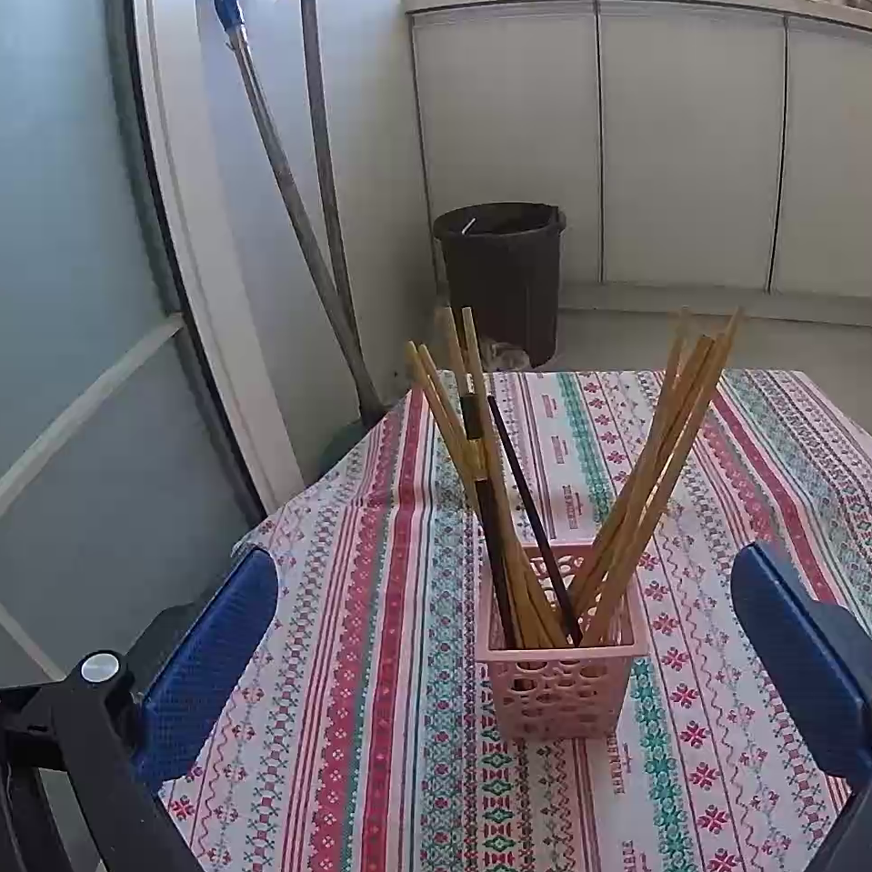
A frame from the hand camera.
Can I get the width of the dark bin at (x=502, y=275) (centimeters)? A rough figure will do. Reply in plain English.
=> The estimated width of the dark bin at (x=502, y=275) is 22 centimeters.
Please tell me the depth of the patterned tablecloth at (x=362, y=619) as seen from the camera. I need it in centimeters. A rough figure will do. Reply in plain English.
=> From the lens, the patterned tablecloth at (x=362, y=619) is about 36 centimeters away.
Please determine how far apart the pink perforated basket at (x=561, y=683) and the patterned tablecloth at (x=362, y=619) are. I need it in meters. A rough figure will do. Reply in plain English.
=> distance from the pink perforated basket at (x=561, y=683) to the patterned tablecloth at (x=362, y=619) is roughly 0.18 meters
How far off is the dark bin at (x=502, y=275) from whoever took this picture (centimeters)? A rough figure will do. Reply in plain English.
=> The dark bin at (x=502, y=275) sits 100 centimeters from the camera.
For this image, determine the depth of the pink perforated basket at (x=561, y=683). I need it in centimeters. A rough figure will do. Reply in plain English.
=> The pink perforated basket at (x=561, y=683) sits 24 centimeters from the camera.
